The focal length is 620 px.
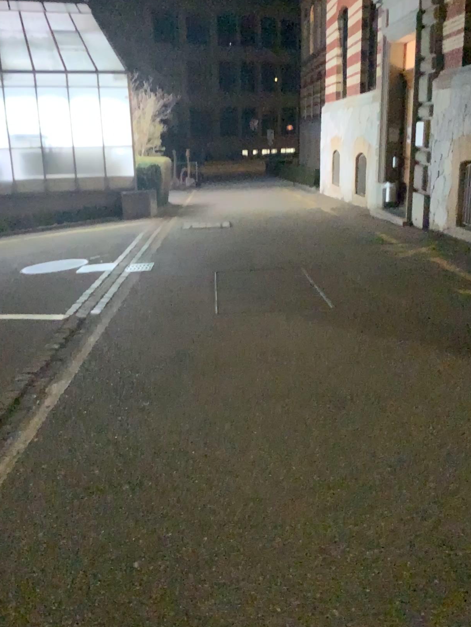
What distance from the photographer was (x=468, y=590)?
2.15 m

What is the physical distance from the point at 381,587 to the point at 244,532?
592 mm

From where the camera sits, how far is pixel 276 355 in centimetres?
460

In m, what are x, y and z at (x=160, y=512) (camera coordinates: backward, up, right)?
(-2.72, -0.86, -0.33)

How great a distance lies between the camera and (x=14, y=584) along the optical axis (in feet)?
7.58

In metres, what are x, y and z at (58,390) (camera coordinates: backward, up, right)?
(-4.22, -0.52, -1.20)

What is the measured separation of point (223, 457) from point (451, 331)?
8.20ft

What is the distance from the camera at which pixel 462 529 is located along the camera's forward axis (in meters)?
2.47

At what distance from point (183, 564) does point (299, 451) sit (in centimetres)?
100

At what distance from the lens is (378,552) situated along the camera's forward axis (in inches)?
93.0

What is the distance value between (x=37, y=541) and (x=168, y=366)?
203 cm

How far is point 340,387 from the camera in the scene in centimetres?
397

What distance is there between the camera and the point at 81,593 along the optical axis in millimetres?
2239

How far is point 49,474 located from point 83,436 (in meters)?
0.42

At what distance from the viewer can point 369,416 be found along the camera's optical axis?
3541mm

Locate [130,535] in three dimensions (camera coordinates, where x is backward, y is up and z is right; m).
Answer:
(-2.56, -0.91, -0.43)

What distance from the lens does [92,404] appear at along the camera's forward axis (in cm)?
393
